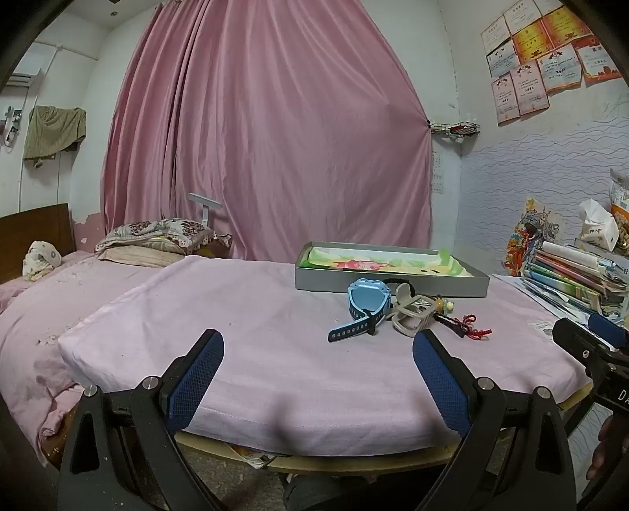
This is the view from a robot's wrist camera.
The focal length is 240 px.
Report the depth value at the light blue plastic watch @ 368,301.
~30 cm
What's the depth to the spot at pixel 313,157?
~131 cm
What's nearer the camera in this picture, the spot at pixel 269,118 or the spot at pixel 250,267?
the spot at pixel 250,267
Am I right that the spot at pixel 278,221 is closer to the camera than the spot at pixel 246,421, or not? Answer yes or no.
no
Could you estimate how far the spot at pixel 315,161 is from the camera?
~132 cm
